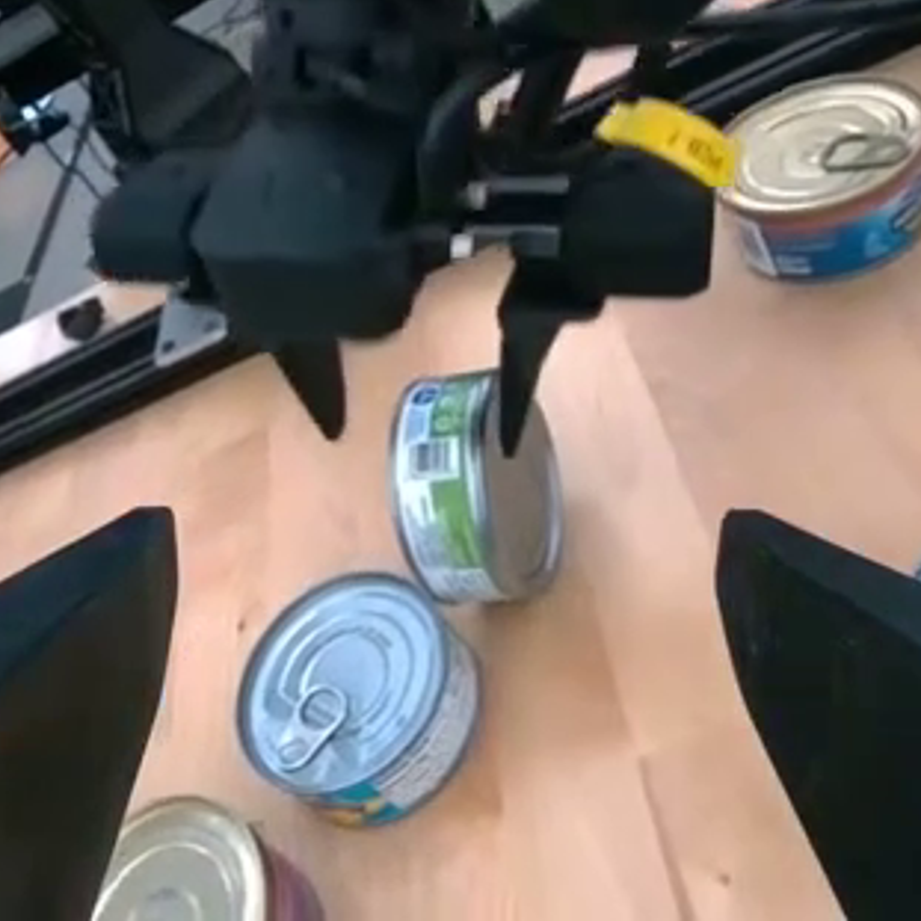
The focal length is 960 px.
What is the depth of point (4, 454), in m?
0.629
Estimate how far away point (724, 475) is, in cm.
36.1
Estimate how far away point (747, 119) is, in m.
0.426
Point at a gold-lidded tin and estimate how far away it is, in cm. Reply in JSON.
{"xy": [824, 196], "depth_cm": 37.6}
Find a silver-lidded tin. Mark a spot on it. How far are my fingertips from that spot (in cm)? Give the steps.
Where the fingertips would meet: pixel (451, 565), depth ≈ 11.0 cm
Silver-lidded tin: pixel (478, 507), depth ≈ 31.0 cm
Forward = object depth - fingertip depth = 31.0 - 11.0 = 20.0 cm
Right of the fingertips ≈ 2.7 cm
Down from the fingertips ≈ 1.6 cm
Straight-line distance = √(forward² + right² + down²) = √(20.0² + 2.7² + 1.6²) = 20.2 cm
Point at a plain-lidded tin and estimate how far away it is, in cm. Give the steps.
Pixel: (359, 700)
Opposite edges: (277, 619), (443, 785)
Span in pixels = √((443 - 277)² + (785 - 619)²) = 235 px
Actual span ≈ 9.0 cm
Depth = focal length · actual span / span in pixels = 960 · 9.0 / 235 = 36.8 cm
